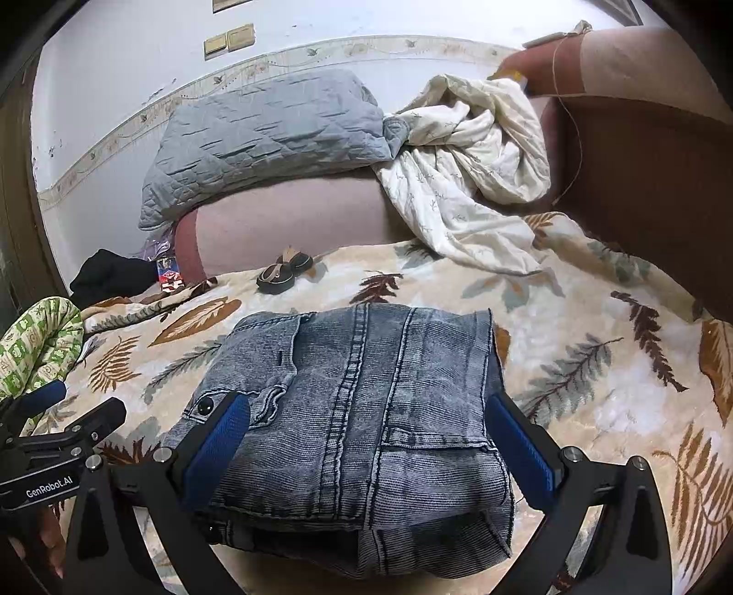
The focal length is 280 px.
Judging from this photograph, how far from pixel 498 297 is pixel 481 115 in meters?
0.45

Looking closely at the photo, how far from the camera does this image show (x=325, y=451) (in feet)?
0.46

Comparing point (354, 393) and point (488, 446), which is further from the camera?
point (354, 393)

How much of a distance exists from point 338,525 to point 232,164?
610 millimetres

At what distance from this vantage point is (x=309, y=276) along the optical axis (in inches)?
17.69

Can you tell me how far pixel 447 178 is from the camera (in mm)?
485

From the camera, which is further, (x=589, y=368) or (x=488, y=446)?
(x=589, y=368)

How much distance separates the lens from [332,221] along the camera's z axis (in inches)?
21.02

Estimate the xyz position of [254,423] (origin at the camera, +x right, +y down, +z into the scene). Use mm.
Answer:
(-66, 65, 150)

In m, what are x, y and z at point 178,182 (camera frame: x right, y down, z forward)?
(-0.416, -0.293, 0.475)

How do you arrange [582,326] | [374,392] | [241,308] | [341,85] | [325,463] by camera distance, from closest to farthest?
[325,463] < [374,392] < [582,326] < [241,308] < [341,85]

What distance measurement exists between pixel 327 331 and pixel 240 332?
0.293ft

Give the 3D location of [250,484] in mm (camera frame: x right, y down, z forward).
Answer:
(-57, 85, 112)

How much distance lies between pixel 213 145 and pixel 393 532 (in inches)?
26.86

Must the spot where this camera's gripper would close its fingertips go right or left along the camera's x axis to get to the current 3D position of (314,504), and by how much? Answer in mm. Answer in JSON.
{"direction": "left", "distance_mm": 24}

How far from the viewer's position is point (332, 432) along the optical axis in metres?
0.15

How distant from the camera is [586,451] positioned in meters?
0.14

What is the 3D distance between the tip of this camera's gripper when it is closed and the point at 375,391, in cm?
5.1

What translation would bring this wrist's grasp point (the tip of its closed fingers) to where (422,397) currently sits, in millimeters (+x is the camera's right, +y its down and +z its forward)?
(34, 15, 35)

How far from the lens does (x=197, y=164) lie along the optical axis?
0.46 m

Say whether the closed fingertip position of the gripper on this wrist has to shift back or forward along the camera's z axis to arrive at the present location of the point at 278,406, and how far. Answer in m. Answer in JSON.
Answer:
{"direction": "forward", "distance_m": 0.032}

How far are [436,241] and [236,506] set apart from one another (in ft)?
1.45

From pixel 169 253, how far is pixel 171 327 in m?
0.30

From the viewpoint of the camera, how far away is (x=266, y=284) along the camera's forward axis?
0.43 meters

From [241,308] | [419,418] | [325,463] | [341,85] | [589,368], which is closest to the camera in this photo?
[325,463]

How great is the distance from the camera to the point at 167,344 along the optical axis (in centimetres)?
35.2

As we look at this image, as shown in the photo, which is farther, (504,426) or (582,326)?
(582,326)
